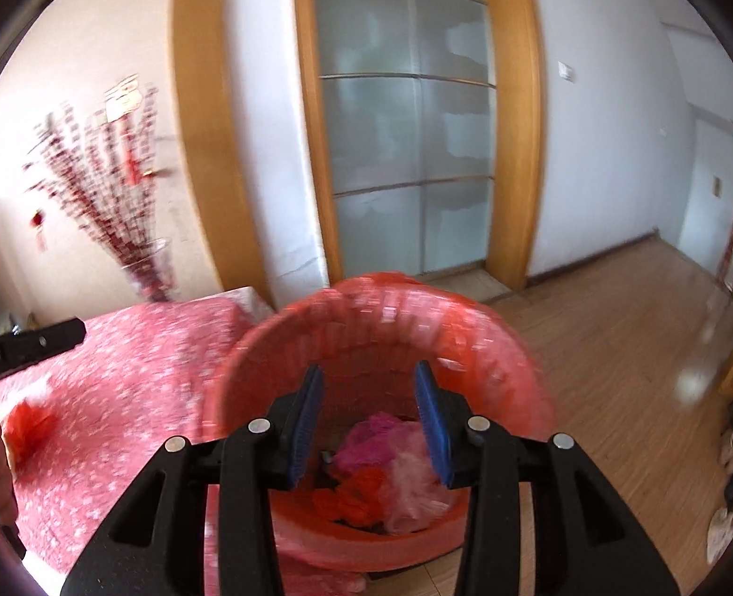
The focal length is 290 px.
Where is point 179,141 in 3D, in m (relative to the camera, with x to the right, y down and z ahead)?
(-0.533, -0.443, 0.610)

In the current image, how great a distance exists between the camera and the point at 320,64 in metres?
0.851

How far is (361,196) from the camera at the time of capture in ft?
4.041

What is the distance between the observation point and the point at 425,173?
4.143 feet

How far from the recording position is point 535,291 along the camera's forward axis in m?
1.469

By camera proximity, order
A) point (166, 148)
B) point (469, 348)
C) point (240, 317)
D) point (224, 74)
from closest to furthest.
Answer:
point (469, 348) → point (240, 317) → point (224, 74) → point (166, 148)

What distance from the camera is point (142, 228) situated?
1.585ft

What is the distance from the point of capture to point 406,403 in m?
0.411

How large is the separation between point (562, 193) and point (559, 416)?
1.107 metres

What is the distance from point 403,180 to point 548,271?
1033mm

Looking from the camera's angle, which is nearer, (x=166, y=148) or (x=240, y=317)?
(x=240, y=317)

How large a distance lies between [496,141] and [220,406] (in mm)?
1563

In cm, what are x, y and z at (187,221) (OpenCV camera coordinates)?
(-55.4, -23.6, 75.4)

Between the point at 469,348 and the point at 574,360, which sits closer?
the point at 469,348

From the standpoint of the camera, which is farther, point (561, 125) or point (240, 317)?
point (561, 125)

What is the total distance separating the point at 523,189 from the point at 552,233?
1.167ft

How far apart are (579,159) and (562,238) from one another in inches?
19.07

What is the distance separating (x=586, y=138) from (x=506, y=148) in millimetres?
552

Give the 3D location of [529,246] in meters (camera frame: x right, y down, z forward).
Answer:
(0.832, -0.261, 1.300)

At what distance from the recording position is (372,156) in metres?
1.147

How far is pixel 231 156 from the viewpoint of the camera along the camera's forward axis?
688 millimetres

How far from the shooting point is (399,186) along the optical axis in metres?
1.264

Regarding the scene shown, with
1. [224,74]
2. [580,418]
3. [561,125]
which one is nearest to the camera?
[224,74]
